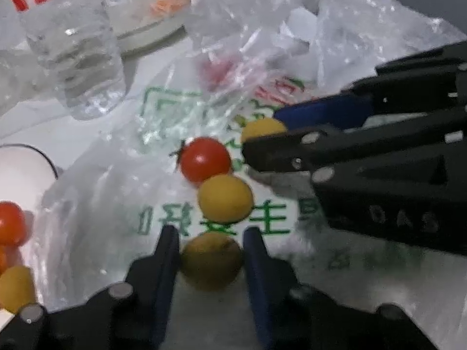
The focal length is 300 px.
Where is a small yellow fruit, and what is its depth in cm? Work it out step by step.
Pixel: (225, 197)
Edge pixels: (198, 199), (253, 199)
Apparent span = 253 - 198 = 55 px
True span ≈ 2.7 cm
Depth = focal length * true span / apparent span = 300 * 2.7 / 55 = 14.7 cm
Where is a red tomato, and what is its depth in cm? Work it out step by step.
Pixel: (204, 157)
Edge pixels: (180, 167), (226, 150)
Apparent span = sqrt((226 - 180)^2 + (167 - 150)^2) = 49 px
True span ≈ 2.6 cm
Depth = focal length * true span / apparent span = 300 * 2.6 / 49 = 15.9 cm
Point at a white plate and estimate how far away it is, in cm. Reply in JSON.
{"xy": [17, 166], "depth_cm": 17.6}
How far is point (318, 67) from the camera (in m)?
0.17
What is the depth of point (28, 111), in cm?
27.9
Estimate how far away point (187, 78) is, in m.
0.20
